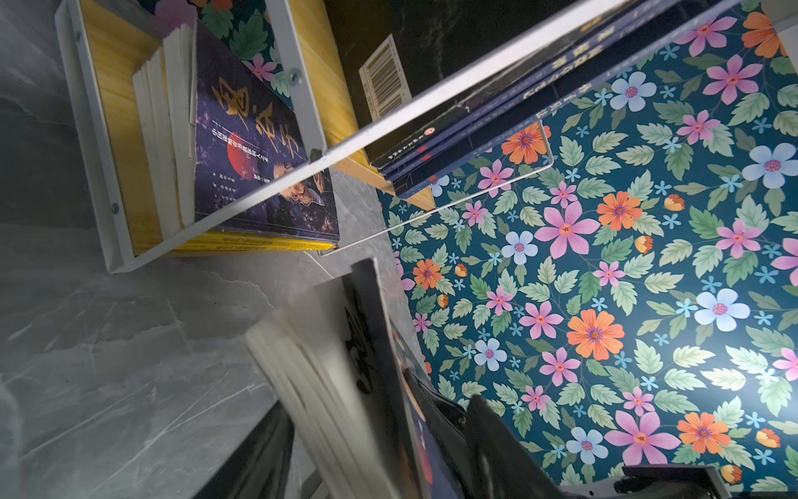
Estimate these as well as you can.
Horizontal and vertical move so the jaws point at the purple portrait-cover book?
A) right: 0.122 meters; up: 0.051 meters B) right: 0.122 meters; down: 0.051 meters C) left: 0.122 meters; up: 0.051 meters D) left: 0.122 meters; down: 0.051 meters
C) left: 0.122 meters; up: 0.051 meters
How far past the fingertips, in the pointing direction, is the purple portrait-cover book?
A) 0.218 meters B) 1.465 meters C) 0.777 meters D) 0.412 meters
A) 0.218 meters
